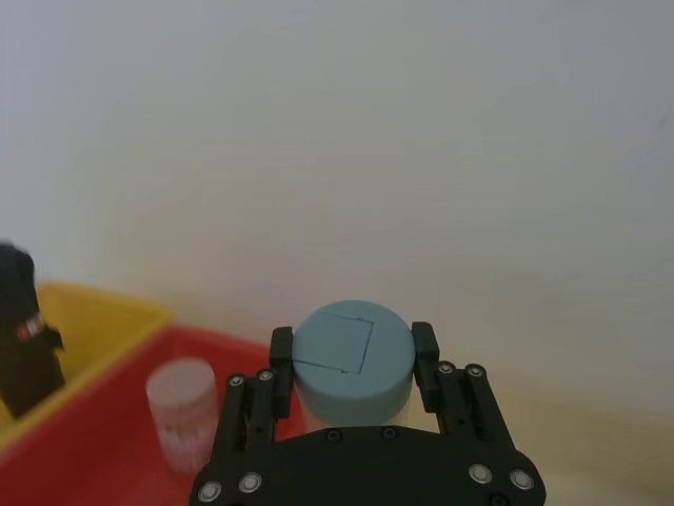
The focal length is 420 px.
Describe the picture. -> A black gripper holds a container with a blue-grey lid in front of a pale wall, with blurry red and yellow bins, a pinkish-white container and a dark object to the left.
Pixel (179, 487) further away than pixel (150, 253)? -> Nope.
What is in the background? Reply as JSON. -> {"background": "plain pale wall"}
How far does the blue-capped jar at pixel (350, 357) lie from the point of view of this shot (cm)? -> It's 15.8 cm away.
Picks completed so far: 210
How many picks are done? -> 210 picks have been completed so far.
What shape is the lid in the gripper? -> Round, like a short cylinder
